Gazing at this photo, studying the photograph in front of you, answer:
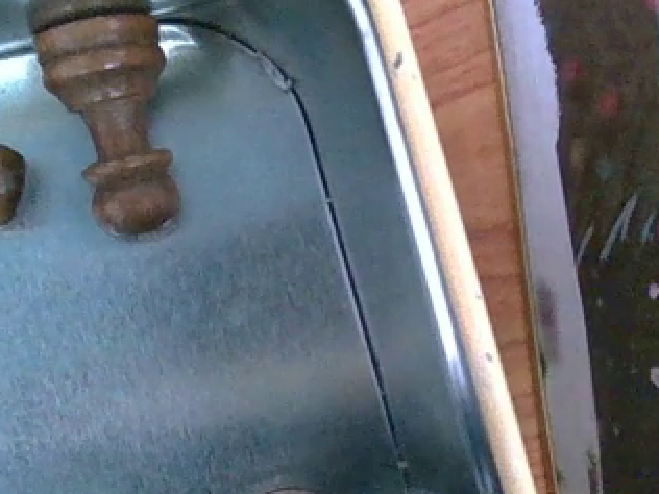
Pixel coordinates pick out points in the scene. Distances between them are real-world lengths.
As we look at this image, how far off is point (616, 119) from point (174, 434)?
7.1 cm

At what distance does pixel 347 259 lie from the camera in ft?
0.390

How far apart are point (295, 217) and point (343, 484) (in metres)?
0.039

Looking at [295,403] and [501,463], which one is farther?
[295,403]

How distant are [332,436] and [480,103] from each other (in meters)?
0.055

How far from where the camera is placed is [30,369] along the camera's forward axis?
111mm

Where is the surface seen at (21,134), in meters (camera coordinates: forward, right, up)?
(0.113, -0.043, 0.016)

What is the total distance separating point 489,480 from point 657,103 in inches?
1.82

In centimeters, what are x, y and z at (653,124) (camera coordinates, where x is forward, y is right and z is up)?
(9.1, 3.6, 1.4)

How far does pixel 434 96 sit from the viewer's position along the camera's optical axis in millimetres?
126

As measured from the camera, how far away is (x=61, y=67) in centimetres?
10.1

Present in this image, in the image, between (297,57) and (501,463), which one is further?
(297,57)

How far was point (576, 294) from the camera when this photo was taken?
0.116 metres

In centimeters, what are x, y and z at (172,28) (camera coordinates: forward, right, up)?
(11.5, -2.2, 3.1)

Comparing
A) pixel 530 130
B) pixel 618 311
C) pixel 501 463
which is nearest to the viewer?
pixel 501 463

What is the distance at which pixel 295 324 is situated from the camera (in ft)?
0.383

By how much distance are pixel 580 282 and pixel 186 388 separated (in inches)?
2.22

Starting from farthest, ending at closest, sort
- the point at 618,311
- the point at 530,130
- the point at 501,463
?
1. the point at 530,130
2. the point at 618,311
3. the point at 501,463

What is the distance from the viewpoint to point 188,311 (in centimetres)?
11.5

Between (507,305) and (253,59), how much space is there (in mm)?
53

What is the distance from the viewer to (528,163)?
0.126 meters

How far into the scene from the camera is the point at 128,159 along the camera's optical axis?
0.341 ft
